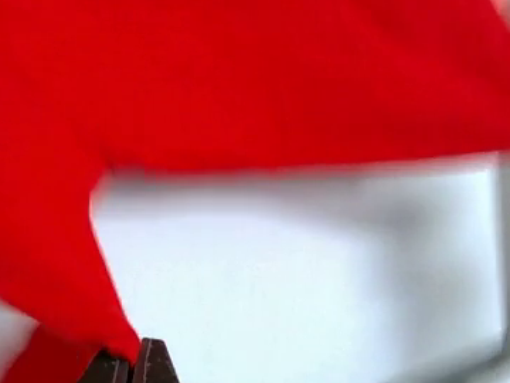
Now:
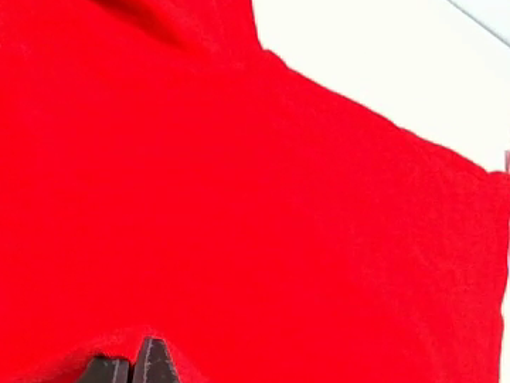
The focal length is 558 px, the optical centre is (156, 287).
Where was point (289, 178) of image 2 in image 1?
out of view
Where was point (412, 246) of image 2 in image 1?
out of view
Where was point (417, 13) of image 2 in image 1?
out of view
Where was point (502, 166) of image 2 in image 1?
out of view
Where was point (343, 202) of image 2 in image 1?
out of view
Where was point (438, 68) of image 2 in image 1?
out of view
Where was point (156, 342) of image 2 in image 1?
on the gripper
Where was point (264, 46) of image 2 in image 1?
out of view
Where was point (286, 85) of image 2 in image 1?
out of view
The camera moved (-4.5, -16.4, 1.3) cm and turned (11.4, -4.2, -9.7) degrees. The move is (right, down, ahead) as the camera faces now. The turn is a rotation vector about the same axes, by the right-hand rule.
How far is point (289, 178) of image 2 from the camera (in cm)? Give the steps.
Same point in image 1: out of view, so can't triangulate
Depth by eye ≈ 40.6 cm
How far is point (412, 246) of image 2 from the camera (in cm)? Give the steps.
Same point in image 1: out of view, so can't triangulate
Depth by eye ≈ 48.4 cm
